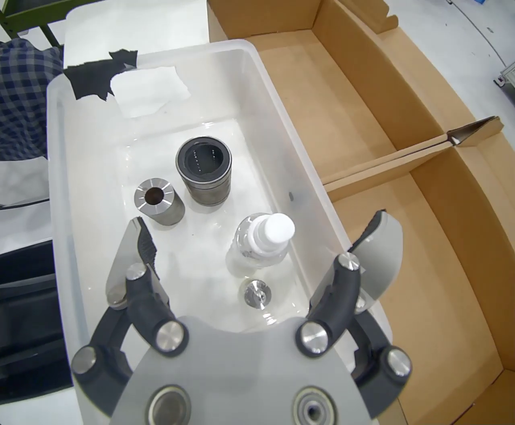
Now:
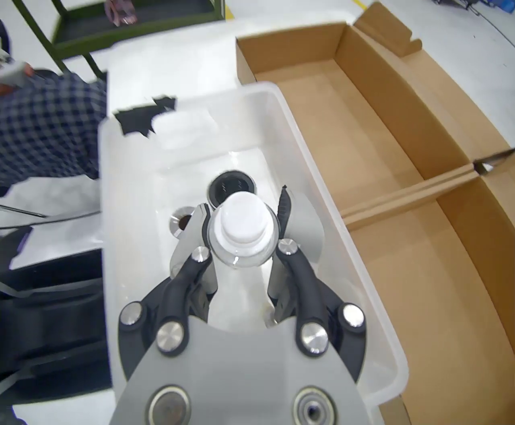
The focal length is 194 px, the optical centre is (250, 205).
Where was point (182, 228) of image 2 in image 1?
[151, 203]
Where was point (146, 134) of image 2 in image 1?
[105, 98]
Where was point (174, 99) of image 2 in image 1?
[133, 53]
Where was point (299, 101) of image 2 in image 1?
[276, 71]
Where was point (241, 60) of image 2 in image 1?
[213, 21]
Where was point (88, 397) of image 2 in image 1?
[65, 392]
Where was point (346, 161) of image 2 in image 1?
[324, 134]
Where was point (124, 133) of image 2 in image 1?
[77, 95]
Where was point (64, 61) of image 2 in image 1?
[19, 34]
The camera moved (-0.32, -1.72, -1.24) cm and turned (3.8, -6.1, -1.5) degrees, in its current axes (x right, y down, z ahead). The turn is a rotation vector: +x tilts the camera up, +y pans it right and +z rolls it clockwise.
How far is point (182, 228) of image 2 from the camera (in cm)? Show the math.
Same point in image 1: (151, 203)
Lens distortion: small
Corrected for the turn = (151, 203) rotated by (-3.8, 6.1, 1.5) degrees = (176, 213)
Shift in y = 213 - 228 = -15 px
Pixels from centre = 213 - 205 = 8 px
Depth = (focal length * move down - pixels from centre * move ahead) / shift = (194 * (-1.72) - 8 * (-1.24)) / (-15) = (-333.68 - (-9.92)) / (-15) = -323.76 / (-15) = 21.6 cm
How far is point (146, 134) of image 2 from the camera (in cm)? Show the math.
Same point in image 1: (105, 98)
Lens distortion: too large to triangulate
Estimated depth ~ 22.1 cm
